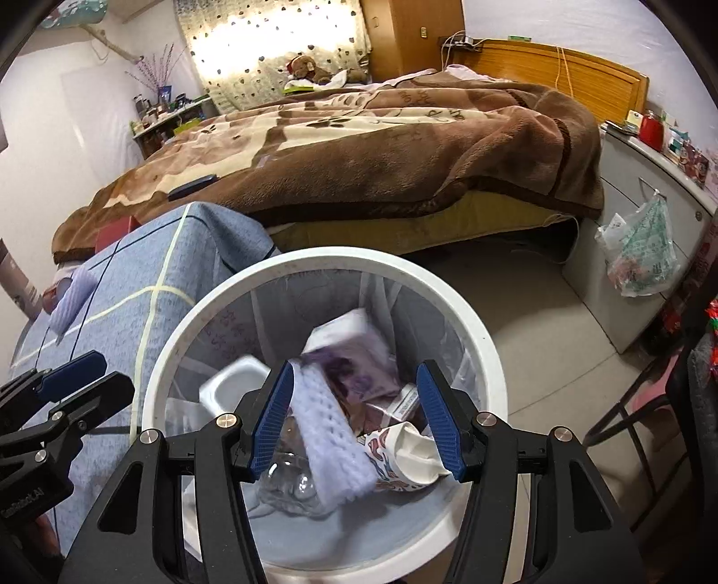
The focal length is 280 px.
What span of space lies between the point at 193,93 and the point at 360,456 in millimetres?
2732

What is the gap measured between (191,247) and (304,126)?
60.3cm

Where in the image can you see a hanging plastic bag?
[642, 252]

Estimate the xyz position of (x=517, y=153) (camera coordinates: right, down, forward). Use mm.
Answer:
(363, -319, 470)

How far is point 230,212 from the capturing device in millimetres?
416

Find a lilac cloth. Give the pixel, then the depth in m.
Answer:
(332, 445), 0.147 m

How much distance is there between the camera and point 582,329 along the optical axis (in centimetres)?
62.4

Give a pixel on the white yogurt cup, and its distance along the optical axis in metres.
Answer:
(234, 387), 0.185 metres

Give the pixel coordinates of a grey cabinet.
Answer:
[600, 278]

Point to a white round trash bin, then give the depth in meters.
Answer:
[449, 297], 0.168 meters

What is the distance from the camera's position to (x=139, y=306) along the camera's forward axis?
0.218m

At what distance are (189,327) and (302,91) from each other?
88.58 inches

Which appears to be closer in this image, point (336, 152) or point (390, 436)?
point (390, 436)

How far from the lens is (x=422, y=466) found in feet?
0.404

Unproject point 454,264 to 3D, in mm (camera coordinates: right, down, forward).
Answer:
(334, -111, 865)

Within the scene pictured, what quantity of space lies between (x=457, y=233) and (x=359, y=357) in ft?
1.544

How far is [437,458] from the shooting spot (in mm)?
125

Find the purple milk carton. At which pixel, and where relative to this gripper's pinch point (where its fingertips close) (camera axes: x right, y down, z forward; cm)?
(350,355), offset (-0.3, 0.8, 8.3)

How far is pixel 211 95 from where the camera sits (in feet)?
5.239

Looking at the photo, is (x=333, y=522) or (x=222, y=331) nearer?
(x=333, y=522)

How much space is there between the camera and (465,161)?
47.7cm

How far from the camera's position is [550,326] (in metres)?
0.659

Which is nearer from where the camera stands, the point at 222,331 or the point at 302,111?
the point at 222,331
